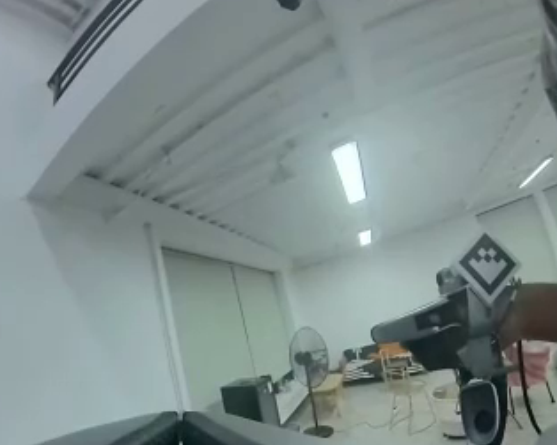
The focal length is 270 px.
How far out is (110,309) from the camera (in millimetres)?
1481

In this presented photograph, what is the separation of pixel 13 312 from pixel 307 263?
552.9cm

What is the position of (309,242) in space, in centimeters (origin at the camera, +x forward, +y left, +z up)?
(491.1, -55.0, -33.4)

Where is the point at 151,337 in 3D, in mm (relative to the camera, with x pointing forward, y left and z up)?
(1716, 919, -861)

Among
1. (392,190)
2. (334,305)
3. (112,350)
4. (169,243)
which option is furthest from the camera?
(334,305)

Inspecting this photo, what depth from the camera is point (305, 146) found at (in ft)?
7.767

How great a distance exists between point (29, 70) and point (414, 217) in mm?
5703

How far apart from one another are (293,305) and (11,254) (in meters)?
4.901

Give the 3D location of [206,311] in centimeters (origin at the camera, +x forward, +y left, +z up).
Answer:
(277.6, 76.0, -97.5)

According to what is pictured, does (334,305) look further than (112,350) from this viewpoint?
Yes

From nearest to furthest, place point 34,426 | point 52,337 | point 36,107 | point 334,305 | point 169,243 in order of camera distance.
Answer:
point 34,426 → point 52,337 → point 36,107 → point 169,243 → point 334,305

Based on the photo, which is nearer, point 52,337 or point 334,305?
point 52,337

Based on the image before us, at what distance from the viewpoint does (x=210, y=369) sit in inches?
94.84

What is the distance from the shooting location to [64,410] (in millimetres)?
871

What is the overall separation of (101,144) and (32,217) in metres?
0.667

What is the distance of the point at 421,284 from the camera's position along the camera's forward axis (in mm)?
5373

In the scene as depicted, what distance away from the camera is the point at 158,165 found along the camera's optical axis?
1893 millimetres

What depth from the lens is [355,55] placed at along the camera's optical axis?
1.475m

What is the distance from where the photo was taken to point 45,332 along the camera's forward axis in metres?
0.980

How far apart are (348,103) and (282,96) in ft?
1.734

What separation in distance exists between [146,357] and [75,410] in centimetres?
67.6

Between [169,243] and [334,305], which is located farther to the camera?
[334,305]

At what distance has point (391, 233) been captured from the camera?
18.374ft
